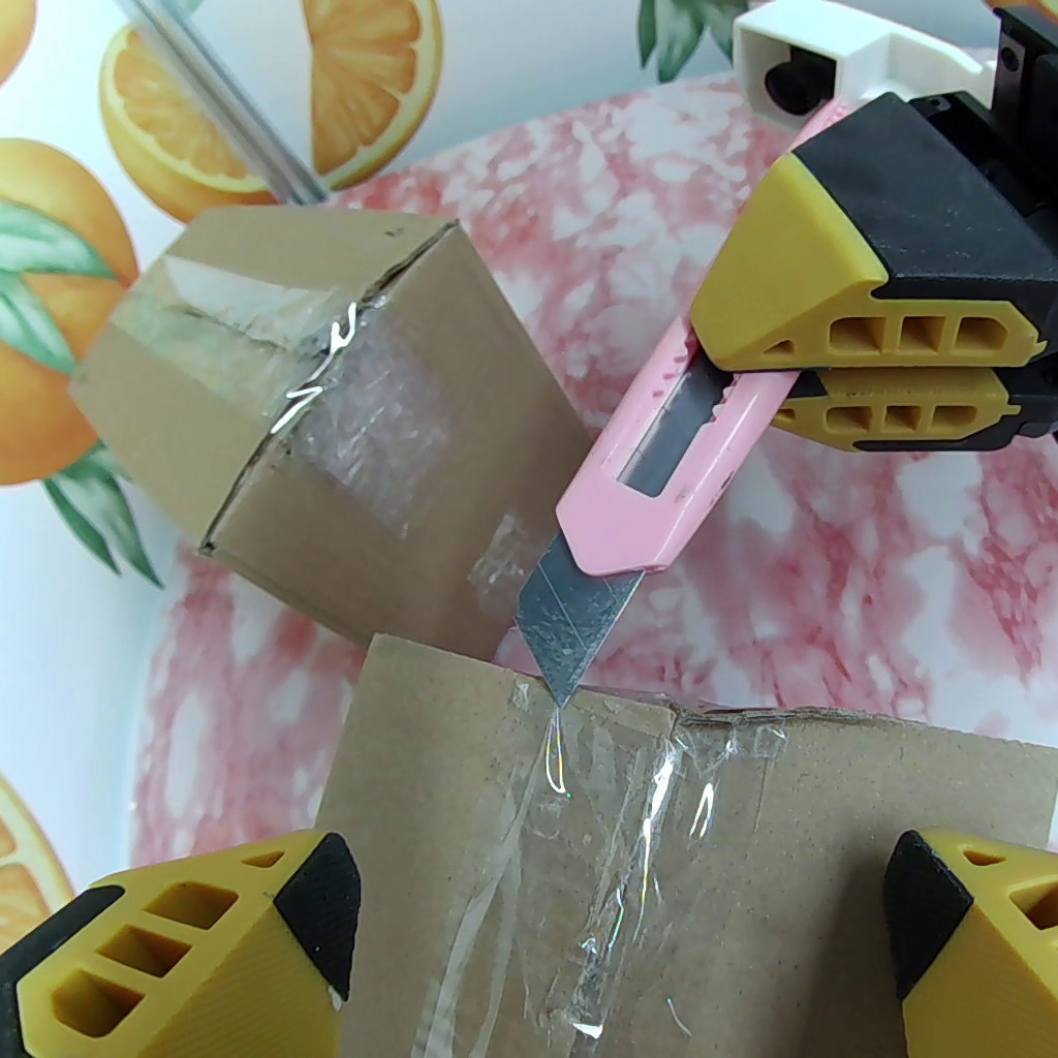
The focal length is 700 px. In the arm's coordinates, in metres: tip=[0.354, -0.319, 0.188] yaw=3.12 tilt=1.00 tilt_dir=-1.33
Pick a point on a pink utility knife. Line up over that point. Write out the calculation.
Pink utility knife: pixel (689, 421)
Going straight down, the gripper lands at: (631, 855)
Gap right in the image ≈ 0.018 m
Gap up in the image ≈ 0.074 m
Image right, in the arm's axes = (cos(yaw), sin(yaw)) = (cos(3.12), sin(3.12)) = (-1.000, 0.022)
Image up, in the arm's axes = (-sin(yaw), cos(yaw)) = (-0.022, -1.000)
Move = gap right · image right + gap up · image up = 0.018 · (-1.000, 0.022) + 0.074 · (-0.022, -1.000) = (-0.020, -0.074) m
Target = tip + move = (0.354, -0.319) + (-0.020, -0.074) = (0.334, -0.393) m
Length of the move = √((-0.020)² + (-0.074)²) = 0.077 m
Lined up before the move (within 0.02 m)? 0.077 ≥ 0.02, so no
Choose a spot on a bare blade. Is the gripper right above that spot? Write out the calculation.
Bare blade: pixel (569, 612)
Going straight down, the gripper lands at: (631, 855)
Gap right in the image ≈ -0.007 m
Gap up in the image ≈ 0.043 m
Image right, in the arm's axes = (cos(yaw), sin(yaw)) = (cos(3.12), sin(3.12)) = (-1.000, 0.022)
Image up, in the arm's axes = (-sin(yaw), cos(yaw)) = (-0.022, -1.000)
Move = gap right · image right + gap up · image up = -0.007 · (-1.000, 0.022) + 0.043 · (-0.022, -1.000) = (0.006, -0.043) m
Target = tip + move = (0.354, -0.319) + (0.006, -0.043) = (0.360, -0.362) m
Length of the move = √(0.006² + (-0.043)²) = 0.043 m
Lined up (within 0.02 m)? 0.043 ≥ 0.02, so no
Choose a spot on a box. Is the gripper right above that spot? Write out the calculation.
Box: pixel (327, 391)
Going straight down, the gripper lands at: (631, 855)
Gap right in the image ≈ -0.087 m
Gap up in the image ≈ 0.121 m
Image right, in the arm's axes = (cos(yaw), sin(yaw)) = (cos(3.12), sin(3.12)) = (-1.000, 0.022)
Image up, in the arm's axes = (-sin(yaw), cos(yaw)) = (-0.022, -1.000)
Move = gap right · image right + gap up · image up = -0.087 · (-1.000, 0.022) + 0.121 · (-0.022, -1.000) = (0.084, -0.123) m
Target = tip + move = (0.354, -0.319) + (0.084, -0.123) = (0.438, -0.442) m
Length of the move = √(0.084² + (-0.123)²) = 0.149 m
Lined up (within 0.02 m)? 0.149 ≥ 0.02, so no
